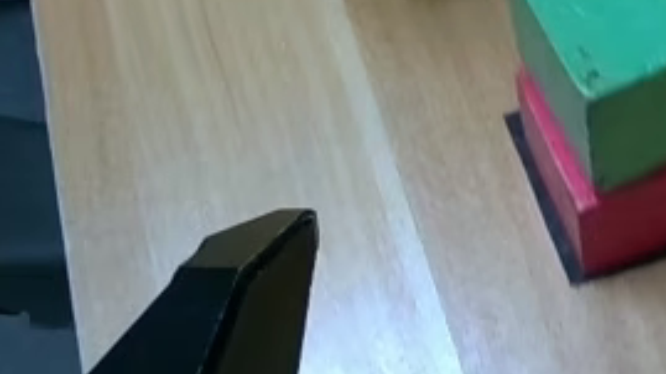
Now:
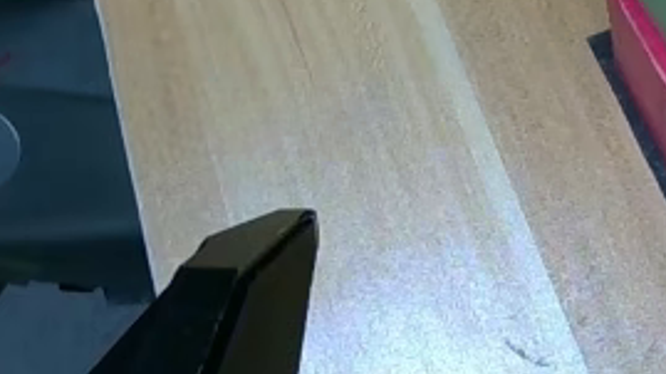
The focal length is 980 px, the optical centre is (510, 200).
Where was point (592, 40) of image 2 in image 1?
[508, 118]
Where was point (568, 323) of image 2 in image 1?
out of view
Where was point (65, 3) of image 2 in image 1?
[9, 14]
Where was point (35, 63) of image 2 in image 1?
out of view
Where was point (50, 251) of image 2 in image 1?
out of view
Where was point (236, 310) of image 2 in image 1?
on the gripper
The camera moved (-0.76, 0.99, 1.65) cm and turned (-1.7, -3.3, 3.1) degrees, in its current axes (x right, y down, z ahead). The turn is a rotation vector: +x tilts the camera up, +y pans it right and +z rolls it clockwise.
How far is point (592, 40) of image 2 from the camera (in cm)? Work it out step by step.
In image 1: (508, 118)
Lens distortion: small
Without the rotation = (508, 118) rotated by (1.7, 3.3, -3.1) degrees = (559, 87)
Shift in y = 87 - 40 = 47 px
Pixels from centre = 87 - 200 = -113 px
Depth = (focal length × move down - pixels from centre × move ahead) / shift = (980 × 0.99 - (-113) × 1.65) / 47 = (970.2 - (-186.45)) / 47 = 1156.65 / 47 = 24.6 cm
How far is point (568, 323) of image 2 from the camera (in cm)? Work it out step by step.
In image 1: out of view, so can't triangulate
Depth ≈ 21.7 cm
